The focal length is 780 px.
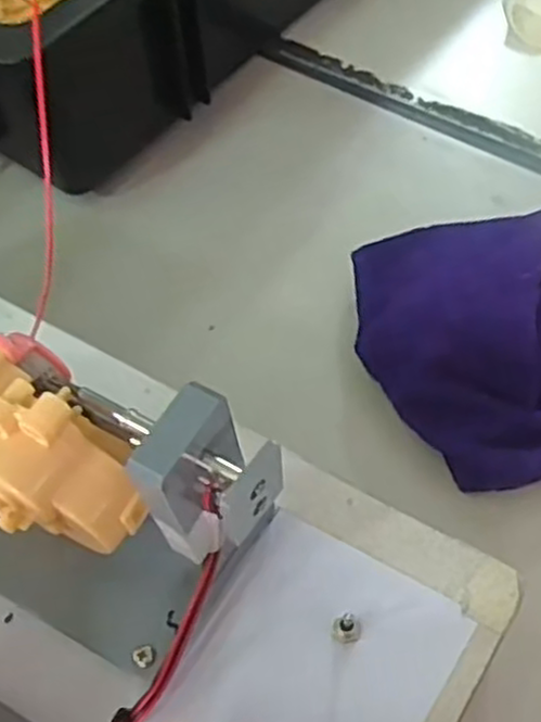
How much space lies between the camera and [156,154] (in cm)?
46.0

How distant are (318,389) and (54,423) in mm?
184

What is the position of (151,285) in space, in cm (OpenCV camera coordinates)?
(-5.7, -3.4, 40.4)

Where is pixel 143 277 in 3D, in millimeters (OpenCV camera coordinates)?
(-61, -38, 407)

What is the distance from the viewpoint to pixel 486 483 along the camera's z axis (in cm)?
32.1

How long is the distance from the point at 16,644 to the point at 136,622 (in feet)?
0.135

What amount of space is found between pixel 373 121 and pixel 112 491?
1.050ft

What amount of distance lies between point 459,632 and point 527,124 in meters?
0.315

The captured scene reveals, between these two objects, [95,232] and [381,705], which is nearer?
[381,705]

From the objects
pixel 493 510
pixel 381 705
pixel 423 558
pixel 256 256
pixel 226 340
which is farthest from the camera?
pixel 256 256

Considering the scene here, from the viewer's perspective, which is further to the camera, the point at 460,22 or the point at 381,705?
the point at 460,22

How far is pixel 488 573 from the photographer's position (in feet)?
0.778

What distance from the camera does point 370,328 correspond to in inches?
13.75

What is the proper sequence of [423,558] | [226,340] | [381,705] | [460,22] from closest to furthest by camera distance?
[381,705]
[423,558]
[226,340]
[460,22]

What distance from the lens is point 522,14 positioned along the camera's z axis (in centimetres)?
49.7

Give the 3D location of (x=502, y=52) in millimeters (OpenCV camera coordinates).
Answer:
(136, -174, 488)

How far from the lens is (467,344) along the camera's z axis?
0.317m

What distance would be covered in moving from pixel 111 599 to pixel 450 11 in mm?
434

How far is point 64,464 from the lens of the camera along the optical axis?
19.3cm

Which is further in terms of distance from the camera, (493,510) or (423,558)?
(493,510)

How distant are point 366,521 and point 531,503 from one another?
0.363ft

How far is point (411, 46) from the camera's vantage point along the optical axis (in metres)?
0.513

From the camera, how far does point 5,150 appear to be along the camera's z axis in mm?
448
